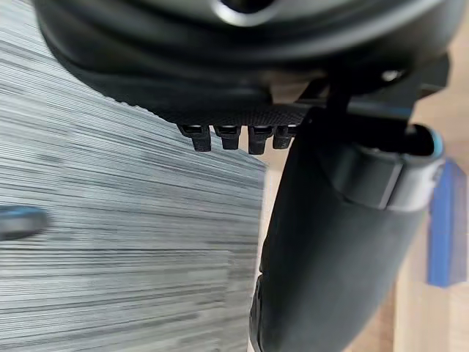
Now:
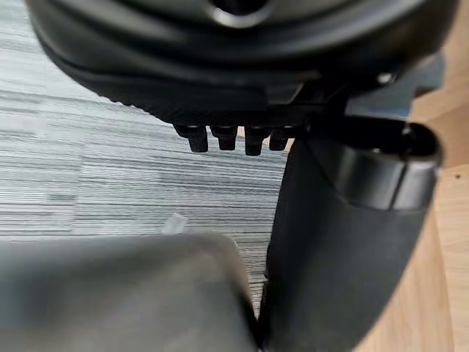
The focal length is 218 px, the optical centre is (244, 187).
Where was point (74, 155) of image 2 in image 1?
[64, 121]
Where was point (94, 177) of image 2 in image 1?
[82, 145]
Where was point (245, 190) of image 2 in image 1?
[211, 177]
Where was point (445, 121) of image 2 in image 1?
hidden
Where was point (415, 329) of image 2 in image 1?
hidden
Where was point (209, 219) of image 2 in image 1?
[180, 197]
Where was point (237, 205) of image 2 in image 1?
[204, 189]
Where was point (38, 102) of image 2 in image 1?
[31, 60]
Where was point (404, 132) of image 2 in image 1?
on the gripper
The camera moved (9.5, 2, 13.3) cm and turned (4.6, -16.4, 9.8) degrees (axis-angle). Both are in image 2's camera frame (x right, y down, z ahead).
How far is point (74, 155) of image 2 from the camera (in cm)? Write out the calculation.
Same point in image 1: (64, 121)
Lens distortion: small
Corrected for the turn = (64, 121) rotated by (-4.6, 16.4, -9.8) degrees = (147, 170)
Disparity in x = 147 - 74 = 73 px
Pixels from centre = 147 - 244 = -97 px
Depth = (focal length · move right - pixels from centre · move ahead) / disparity = (218 · 9.5 - (-97) · 13.3) / 73 = (2071 - (-1290.1)) / 73 = 3361.1 / 73 = 46.0 cm
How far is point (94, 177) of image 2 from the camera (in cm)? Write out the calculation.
Same point in image 1: (82, 145)
Lens distortion: small
Corrected for the turn = (82, 145) rotated by (-4.6, 16.4, -9.8) degrees = (162, 187)
Disparity in x = 162 - 94 = 68 px
Pixels from centre = 162 - 244 = -82 px
Depth = (focal length · move right - pixels from centre · move ahead) / disparity = (218 · 9.5 - (-82) · 13.3) / 68 = (2071 - (-1090.6)) / 68 = 3161.6 / 68 = 46.5 cm
